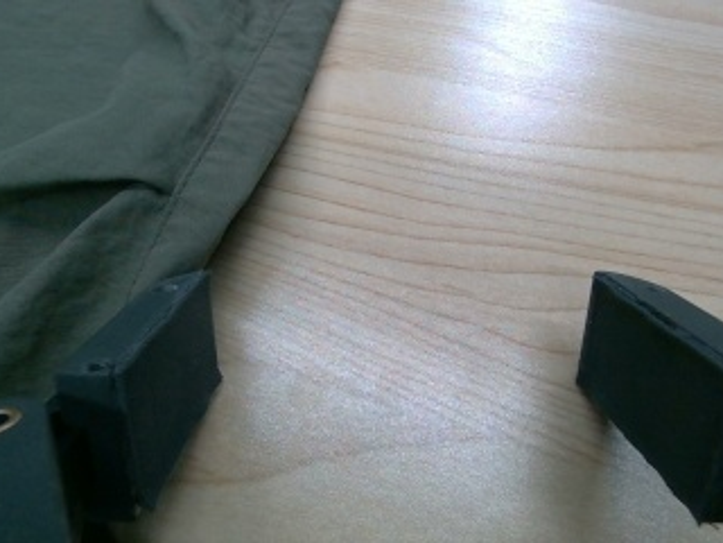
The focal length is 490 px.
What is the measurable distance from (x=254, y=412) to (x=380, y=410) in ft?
0.09

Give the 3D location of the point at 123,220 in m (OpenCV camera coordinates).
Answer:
(-0.047, -0.010, 0.096)

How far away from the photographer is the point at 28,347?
8.5 centimetres

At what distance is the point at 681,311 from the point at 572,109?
89mm

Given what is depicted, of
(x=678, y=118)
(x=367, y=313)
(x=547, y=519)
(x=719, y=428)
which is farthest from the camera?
(x=678, y=118)

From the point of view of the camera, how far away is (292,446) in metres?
0.10

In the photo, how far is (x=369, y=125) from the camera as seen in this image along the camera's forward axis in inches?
5.48

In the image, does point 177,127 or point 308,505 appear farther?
point 177,127

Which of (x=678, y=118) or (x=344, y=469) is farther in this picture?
(x=678, y=118)

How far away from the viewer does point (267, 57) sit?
0.481ft

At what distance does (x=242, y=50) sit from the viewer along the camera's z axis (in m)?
0.15

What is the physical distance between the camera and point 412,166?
0.432 feet

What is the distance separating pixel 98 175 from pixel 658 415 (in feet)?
0.35

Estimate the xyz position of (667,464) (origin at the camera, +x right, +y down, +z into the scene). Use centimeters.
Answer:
(4.4, 2.8, 7.0)

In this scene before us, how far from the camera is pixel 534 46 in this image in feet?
0.51

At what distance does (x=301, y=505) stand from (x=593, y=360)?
60 millimetres

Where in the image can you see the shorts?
[25, 145]

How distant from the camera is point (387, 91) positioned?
5.76 inches
